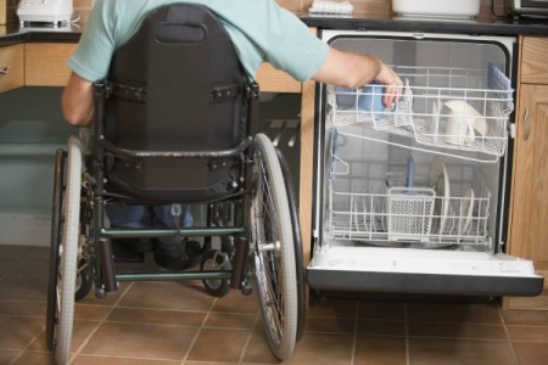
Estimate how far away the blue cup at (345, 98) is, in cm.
312.5
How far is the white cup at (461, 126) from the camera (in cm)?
290.4
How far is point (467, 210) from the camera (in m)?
3.20
